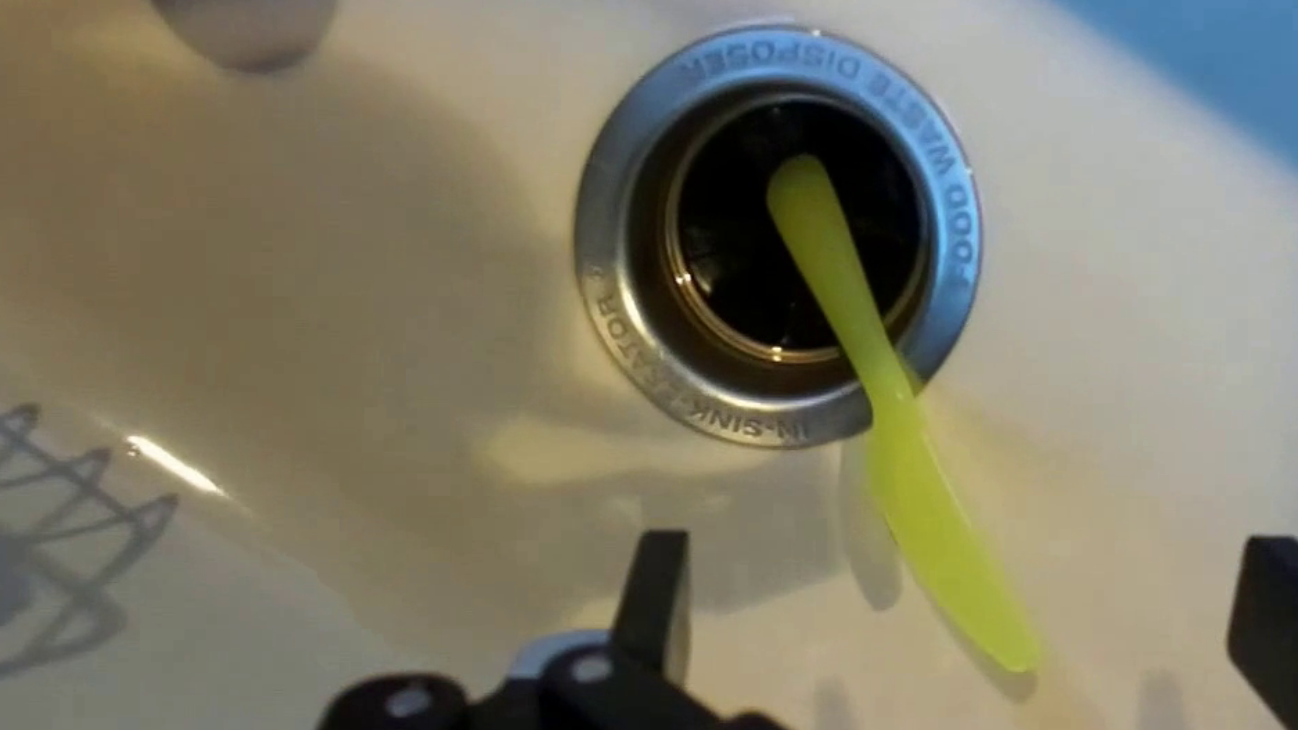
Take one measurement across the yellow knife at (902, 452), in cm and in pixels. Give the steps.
Physical size ≈ 17.0 cm
Endpoints: (775, 172), (1012, 695)
Apparent size = √((1012 − 775)² + (695 − 172)²) = 574 px
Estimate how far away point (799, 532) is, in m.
0.306
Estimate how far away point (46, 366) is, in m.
0.313
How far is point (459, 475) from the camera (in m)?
0.314
